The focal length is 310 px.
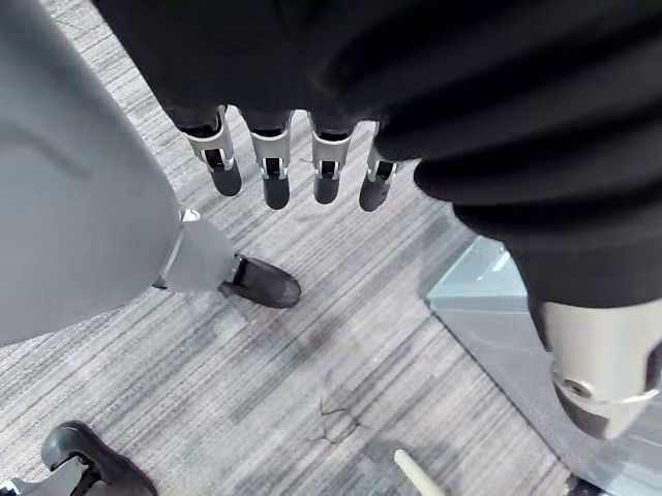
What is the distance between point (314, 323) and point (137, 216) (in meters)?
0.406

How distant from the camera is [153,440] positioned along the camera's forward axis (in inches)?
19.20

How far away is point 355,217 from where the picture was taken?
0.604 meters

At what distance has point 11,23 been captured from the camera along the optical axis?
10.4 cm

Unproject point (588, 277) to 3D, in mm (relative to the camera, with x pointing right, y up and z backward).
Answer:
(56, -5, -71)

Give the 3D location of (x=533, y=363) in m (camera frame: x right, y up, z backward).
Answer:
(0.288, -0.159, -0.470)

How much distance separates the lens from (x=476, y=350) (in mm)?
592

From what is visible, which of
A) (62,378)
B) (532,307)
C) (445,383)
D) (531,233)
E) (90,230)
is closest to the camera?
(531,233)

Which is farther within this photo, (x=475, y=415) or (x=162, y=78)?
(x=475, y=415)

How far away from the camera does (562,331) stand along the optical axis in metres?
0.088

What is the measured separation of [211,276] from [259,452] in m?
0.325

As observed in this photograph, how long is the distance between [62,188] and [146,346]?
440 millimetres

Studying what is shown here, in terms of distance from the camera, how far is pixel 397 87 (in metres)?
0.051

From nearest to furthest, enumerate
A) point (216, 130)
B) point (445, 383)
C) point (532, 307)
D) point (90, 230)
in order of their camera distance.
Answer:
point (532, 307), point (216, 130), point (90, 230), point (445, 383)

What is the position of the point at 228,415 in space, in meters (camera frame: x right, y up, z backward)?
(-0.184, -0.260, -0.514)

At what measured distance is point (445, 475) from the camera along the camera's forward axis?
0.588m

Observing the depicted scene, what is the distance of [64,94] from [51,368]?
52.6 cm

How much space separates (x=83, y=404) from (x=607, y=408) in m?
0.629

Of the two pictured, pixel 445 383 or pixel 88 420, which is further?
pixel 445 383

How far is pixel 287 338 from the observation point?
1.803ft

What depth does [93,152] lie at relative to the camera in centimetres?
14.9

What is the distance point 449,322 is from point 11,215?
0.595 m
